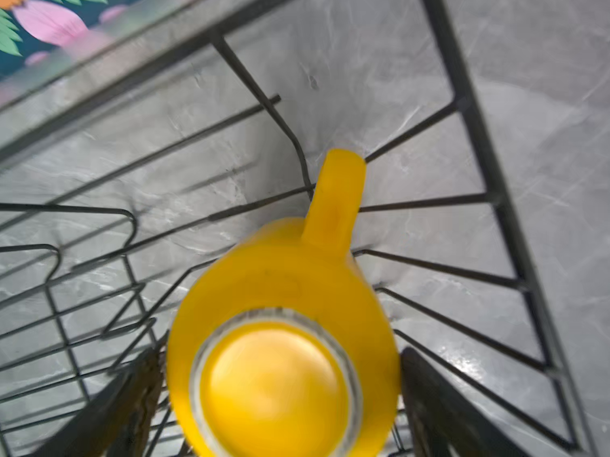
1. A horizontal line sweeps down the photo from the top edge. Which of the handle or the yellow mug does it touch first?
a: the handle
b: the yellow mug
a
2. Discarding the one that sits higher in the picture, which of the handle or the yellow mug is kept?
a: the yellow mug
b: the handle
a
